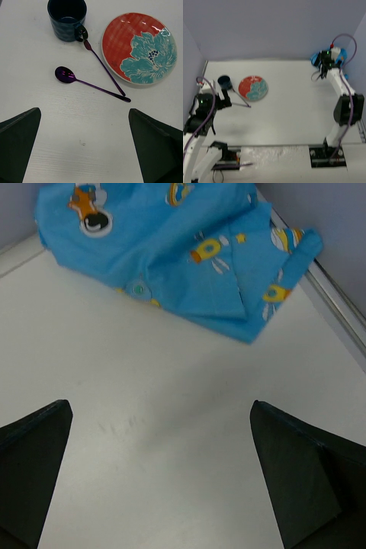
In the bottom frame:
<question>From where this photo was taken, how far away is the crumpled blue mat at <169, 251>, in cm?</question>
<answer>Somewhere near 32.6 cm.</answer>
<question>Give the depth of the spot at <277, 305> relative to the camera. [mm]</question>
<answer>345 mm.</answer>
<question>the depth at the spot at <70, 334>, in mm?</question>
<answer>I'd say 336 mm.</answer>
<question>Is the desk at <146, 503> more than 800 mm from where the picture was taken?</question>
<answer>No.</answer>
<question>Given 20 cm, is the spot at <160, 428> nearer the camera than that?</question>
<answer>No.</answer>
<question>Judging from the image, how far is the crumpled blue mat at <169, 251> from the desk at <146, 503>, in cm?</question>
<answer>They're about 27.0 cm apart.</answer>
